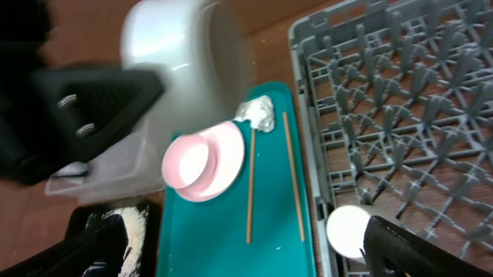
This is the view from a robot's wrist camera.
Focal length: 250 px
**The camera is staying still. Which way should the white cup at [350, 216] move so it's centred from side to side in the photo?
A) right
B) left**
B)

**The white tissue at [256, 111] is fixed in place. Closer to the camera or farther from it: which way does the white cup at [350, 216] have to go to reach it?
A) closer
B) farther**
B)

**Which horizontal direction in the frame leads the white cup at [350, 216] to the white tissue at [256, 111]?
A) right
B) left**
B)

